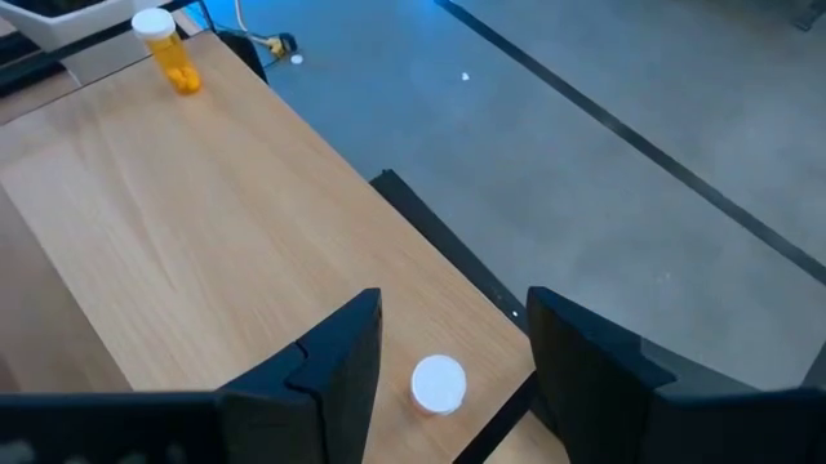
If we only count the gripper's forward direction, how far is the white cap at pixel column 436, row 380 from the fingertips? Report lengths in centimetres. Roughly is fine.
7 cm

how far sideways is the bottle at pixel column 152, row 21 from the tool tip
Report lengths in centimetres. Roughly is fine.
left 20 cm

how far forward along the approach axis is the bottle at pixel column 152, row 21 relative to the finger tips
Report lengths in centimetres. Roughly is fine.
23 cm

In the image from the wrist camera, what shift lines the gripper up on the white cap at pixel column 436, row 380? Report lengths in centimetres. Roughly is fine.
left 0 cm / down 8 cm

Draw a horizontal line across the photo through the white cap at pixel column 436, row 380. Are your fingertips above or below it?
above

